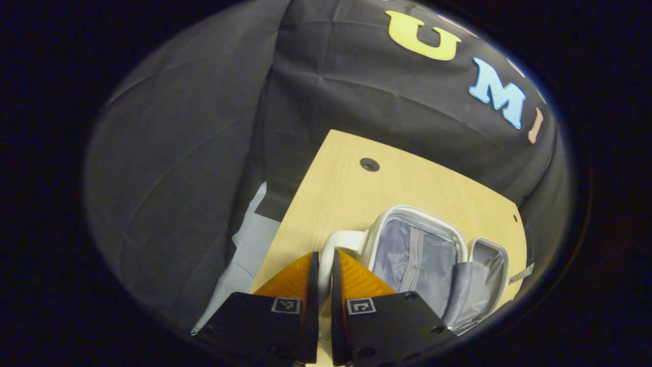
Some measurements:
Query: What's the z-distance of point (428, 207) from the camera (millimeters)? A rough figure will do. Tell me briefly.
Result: The z-distance from the camera to point (428, 207) is 389 millimeters.
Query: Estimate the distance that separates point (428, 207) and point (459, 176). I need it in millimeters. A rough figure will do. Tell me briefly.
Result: Between point (428, 207) and point (459, 176), the distance is 344 millimeters.
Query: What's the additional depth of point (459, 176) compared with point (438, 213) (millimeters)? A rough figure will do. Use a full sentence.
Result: The depth of point (459, 176) exceeds that of point (438, 213) by 151 millimeters.
